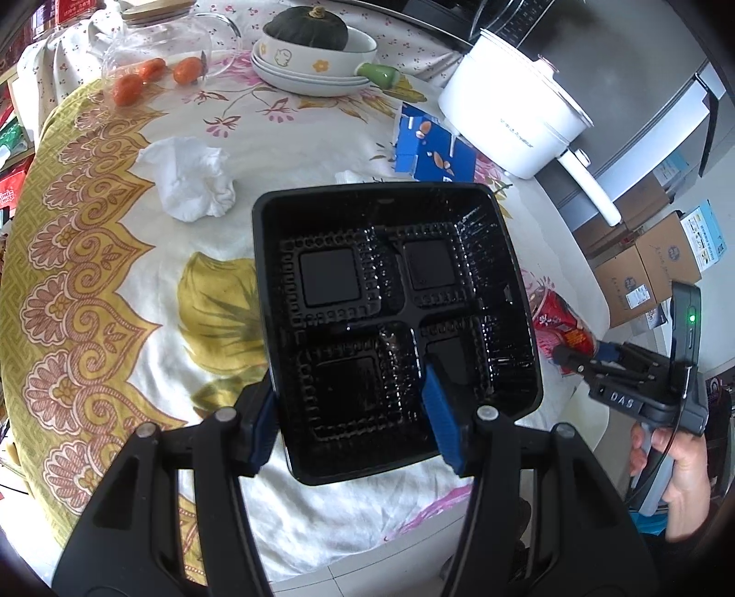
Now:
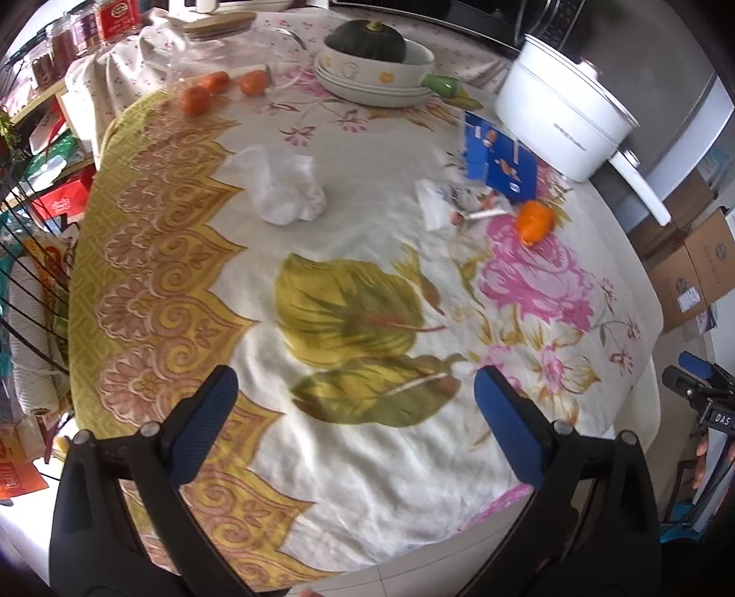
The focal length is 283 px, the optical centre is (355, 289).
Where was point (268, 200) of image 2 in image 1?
[173, 195]
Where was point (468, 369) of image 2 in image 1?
hidden
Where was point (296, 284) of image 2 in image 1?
[198, 286]
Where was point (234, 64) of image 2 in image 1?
[174, 51]
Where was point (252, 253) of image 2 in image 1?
[158, 252]
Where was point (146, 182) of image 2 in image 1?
[71, 177]
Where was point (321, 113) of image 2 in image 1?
[250, 102]
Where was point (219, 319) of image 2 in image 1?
[124, 323]
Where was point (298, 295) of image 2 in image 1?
[200, 298]
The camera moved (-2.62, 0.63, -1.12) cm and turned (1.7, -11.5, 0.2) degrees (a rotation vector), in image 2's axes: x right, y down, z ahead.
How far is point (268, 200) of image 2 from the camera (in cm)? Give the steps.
Match in image 1: (173, 195)
Lens distortion: too large to triangulate
Estimated depth ≈ 18.6 cm
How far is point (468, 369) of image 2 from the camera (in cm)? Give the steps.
Match in image 1: hidden, so can't triangulate
Estimated depth ≈ 18.6 cm
